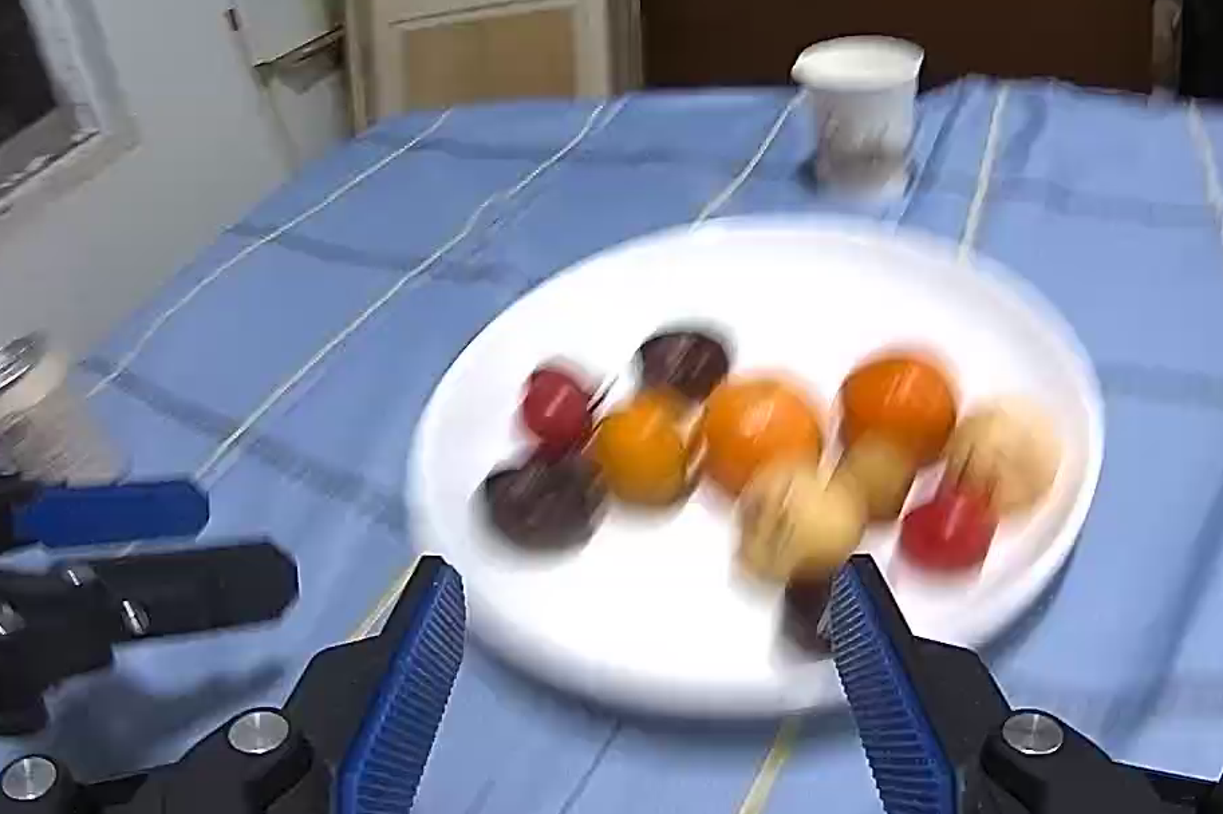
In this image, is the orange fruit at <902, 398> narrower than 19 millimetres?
No
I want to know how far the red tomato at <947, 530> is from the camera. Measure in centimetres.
24.2 centimetres
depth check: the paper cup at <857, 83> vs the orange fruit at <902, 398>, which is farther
The paper cup
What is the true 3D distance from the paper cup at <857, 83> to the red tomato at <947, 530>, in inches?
10.8 inches
